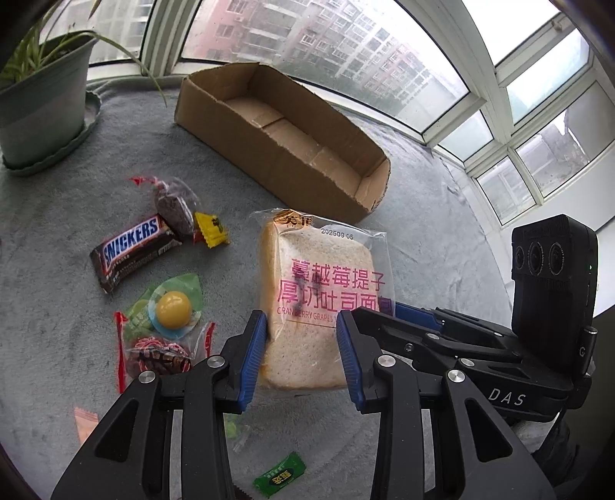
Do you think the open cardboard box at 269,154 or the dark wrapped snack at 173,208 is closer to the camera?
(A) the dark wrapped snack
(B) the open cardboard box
(A) the dark wrapped snack
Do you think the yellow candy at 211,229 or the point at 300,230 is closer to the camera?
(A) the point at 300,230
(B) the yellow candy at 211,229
(A) the point at 300,230
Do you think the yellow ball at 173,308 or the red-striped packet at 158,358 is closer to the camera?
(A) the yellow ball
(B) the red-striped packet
(B) the red-striped packet
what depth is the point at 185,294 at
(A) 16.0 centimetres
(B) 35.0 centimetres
(A) 16.0 centimetres
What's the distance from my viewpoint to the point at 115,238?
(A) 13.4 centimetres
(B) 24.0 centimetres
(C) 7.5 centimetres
(A) 13.4 centimetres
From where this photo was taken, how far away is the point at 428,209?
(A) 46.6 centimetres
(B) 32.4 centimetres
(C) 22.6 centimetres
(A) 46.6 centimetres
